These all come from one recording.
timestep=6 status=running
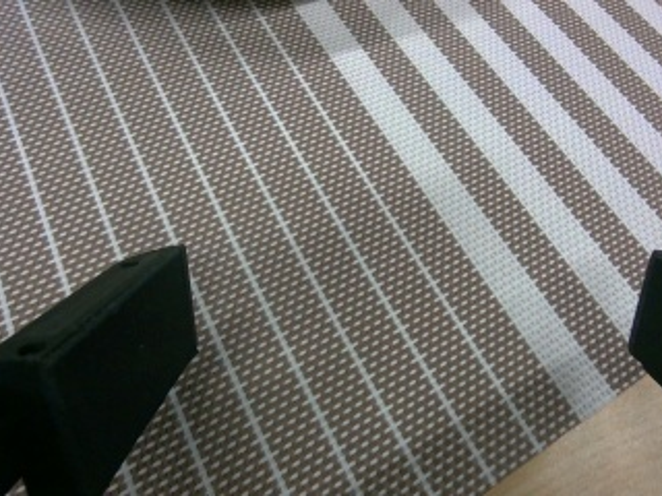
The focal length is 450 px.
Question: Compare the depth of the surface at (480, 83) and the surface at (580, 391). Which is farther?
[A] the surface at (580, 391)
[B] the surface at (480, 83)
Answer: [B] the surface at (480, 83)

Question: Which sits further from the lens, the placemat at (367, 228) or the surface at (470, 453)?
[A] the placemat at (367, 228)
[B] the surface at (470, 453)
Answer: [A] the placemat at (367, 228)

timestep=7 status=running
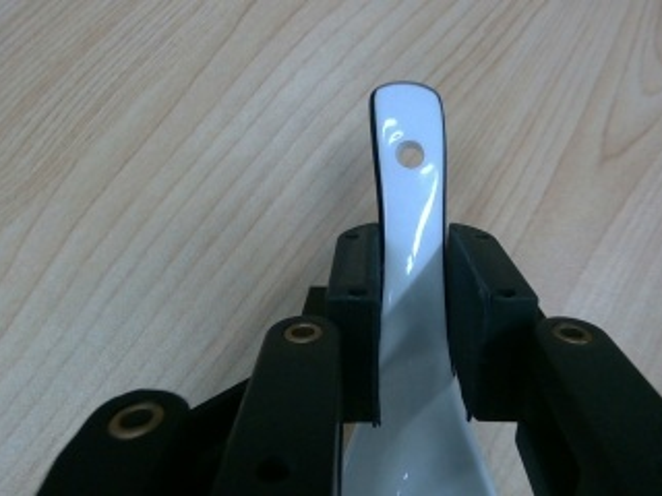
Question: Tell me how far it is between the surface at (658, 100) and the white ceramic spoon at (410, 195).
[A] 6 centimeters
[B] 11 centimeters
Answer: [B] 11 centimeters

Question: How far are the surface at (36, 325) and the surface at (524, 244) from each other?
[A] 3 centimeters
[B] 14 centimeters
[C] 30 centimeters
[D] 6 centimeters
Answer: [B] 14 centimeters

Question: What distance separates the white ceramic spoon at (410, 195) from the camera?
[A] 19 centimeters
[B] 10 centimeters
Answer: [B] 10 centimeters

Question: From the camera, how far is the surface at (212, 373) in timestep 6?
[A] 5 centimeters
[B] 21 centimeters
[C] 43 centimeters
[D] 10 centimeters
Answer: [D] 10 centimeters

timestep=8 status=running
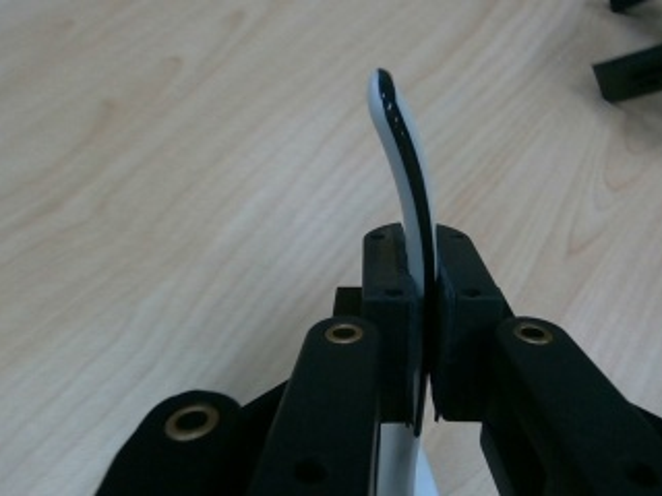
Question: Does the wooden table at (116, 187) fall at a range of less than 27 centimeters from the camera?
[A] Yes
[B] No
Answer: [A] Yes

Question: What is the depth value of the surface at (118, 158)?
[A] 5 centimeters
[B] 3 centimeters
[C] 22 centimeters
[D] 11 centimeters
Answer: [C] 22 centimeters

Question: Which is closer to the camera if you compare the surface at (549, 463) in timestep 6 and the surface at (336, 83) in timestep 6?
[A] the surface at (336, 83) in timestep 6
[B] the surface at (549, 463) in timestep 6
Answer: [B] the surface at (549, 463) in timestep 6

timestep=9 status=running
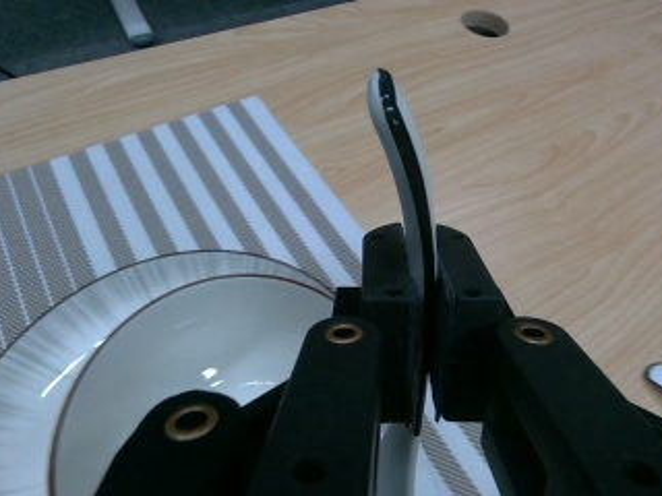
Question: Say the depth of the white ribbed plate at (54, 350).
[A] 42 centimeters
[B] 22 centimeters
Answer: [B] 22 centimeters

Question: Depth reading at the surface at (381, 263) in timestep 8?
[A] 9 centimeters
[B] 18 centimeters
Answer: [A] 9 centimeters

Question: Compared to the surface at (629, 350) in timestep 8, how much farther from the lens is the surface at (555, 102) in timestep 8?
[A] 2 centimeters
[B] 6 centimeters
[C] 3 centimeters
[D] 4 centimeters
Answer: [B] 6 centimeters

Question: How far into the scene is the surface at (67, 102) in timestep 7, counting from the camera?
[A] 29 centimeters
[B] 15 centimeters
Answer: [B] 15 centimeters

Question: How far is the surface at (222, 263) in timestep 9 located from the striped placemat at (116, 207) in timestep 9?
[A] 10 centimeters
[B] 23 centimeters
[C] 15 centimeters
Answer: [A] 10 centimeters

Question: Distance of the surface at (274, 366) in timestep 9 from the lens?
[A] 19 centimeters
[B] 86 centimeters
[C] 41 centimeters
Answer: [A] 19 centimeters

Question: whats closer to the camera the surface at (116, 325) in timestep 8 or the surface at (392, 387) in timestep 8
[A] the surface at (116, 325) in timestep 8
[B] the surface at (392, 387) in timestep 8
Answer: [B] the surface at (392, 387) in timestep 8

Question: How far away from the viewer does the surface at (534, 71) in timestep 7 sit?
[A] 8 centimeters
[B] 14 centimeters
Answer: [B] 14 centimeters

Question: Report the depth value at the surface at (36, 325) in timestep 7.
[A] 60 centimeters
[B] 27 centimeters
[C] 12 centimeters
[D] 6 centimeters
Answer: [C] 12 centimeters

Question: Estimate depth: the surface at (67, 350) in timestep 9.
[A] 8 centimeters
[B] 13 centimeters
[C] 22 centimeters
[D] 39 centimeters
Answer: [C] 22 centimeters

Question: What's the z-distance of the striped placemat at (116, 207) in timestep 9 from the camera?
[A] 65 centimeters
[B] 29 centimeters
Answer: [B] 29 centimeters

